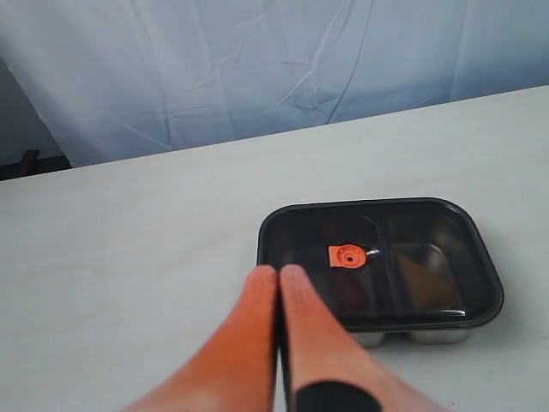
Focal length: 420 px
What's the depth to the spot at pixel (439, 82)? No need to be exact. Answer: approx. 30 inches
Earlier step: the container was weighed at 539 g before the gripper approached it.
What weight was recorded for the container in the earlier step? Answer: The recorded weight of the container was 539 g.
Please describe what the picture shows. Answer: An orange gripper reaches over a pale tabletop toward a black-rimmed, divided container holding a small orange-red item and a brownish wedge-shaped piece, with a light bluish-grey sheet hanging behind the table.
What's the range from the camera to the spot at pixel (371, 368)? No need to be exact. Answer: approx. 3 inches
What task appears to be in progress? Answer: The gripper appears to be placing items into, or removing them from, a divided container.
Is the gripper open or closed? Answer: Closed or nearly closed.
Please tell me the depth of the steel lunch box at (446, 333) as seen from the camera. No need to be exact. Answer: approx. 16 inches
